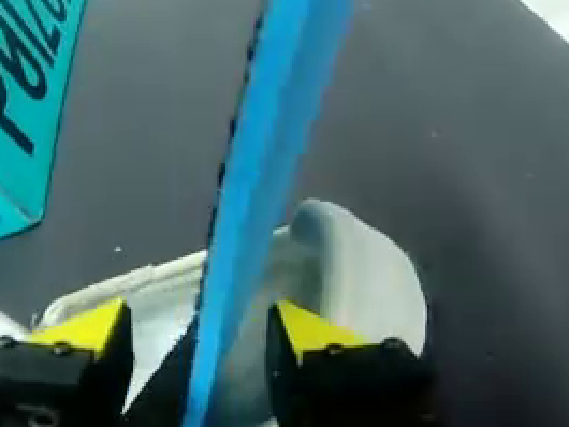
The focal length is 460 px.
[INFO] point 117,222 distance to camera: 30 centimetres
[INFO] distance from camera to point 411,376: 8 centimetres
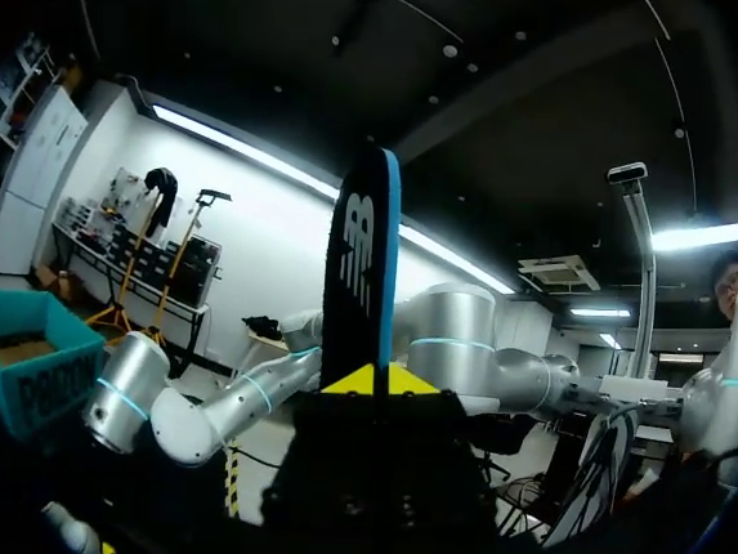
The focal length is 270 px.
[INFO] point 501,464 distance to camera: 251 centimetres
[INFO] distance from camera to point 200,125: 224 centimetres
